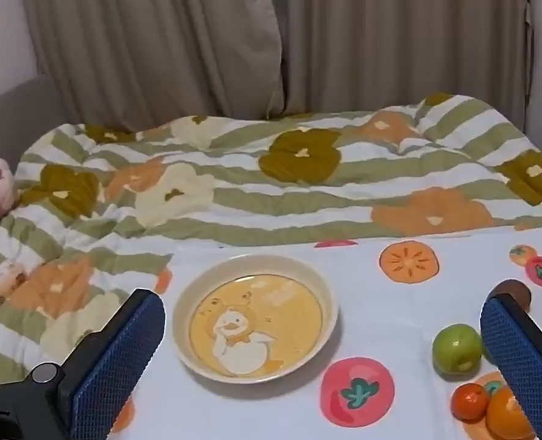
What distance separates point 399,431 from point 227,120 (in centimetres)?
123.2

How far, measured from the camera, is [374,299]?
44.4 cm

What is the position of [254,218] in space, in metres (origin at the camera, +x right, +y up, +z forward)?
(-0.041, 0.005, 0.956)

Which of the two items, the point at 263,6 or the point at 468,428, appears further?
the point at 263,6

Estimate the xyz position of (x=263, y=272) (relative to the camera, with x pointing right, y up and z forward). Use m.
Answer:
(-0.011, -0.070, 0.499)

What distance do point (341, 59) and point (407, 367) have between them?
1254 millimetres

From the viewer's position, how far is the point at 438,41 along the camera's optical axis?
123.3 cm

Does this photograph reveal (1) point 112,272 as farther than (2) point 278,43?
No

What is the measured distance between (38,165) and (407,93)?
145.7cm

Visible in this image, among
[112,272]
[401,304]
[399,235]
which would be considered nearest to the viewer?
[401,304]

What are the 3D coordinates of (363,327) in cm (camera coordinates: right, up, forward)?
(10.4, -12.6, 41.3)

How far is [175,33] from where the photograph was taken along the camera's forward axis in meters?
1.29

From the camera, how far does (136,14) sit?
1.26 metres

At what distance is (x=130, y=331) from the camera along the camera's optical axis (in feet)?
0.31

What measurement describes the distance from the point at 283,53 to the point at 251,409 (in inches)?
48.92

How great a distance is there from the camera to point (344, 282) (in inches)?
18.82

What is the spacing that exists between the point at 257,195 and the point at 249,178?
10.2 cm

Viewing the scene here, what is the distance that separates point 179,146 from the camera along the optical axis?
138.3 cm

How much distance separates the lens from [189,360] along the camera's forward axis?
1.237 ft

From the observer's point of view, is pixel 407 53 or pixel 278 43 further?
pixel 407 53

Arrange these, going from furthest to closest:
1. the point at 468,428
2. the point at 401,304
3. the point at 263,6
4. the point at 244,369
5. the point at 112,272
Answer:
the point at 263,6 > the point at 112,272 > the point at 401,304 > the point at 244,369 > the point at 468,428

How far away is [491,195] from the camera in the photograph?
2.669 ft

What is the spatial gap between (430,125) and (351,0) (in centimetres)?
55.7
